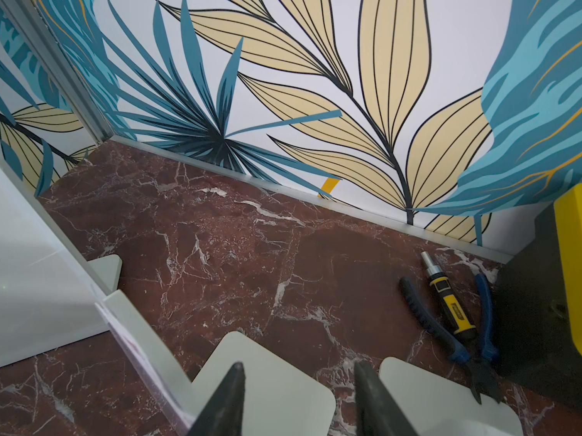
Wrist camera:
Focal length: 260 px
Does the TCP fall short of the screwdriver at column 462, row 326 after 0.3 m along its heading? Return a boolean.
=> False
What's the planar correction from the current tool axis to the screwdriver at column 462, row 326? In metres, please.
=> 0.197 m to the right, then 0.152 m down.
